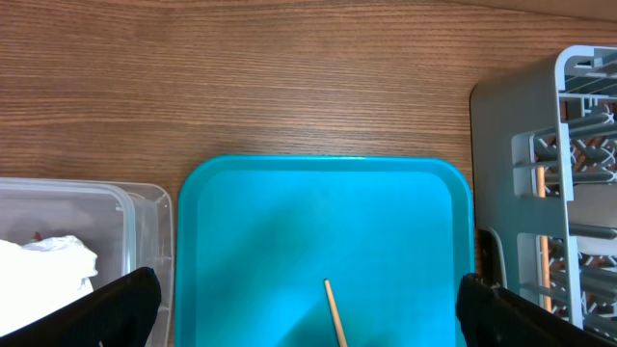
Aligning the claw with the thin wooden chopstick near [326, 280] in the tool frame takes 0.018m to the right and 0.166m down.
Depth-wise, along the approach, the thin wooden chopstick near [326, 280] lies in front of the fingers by 0.167m.
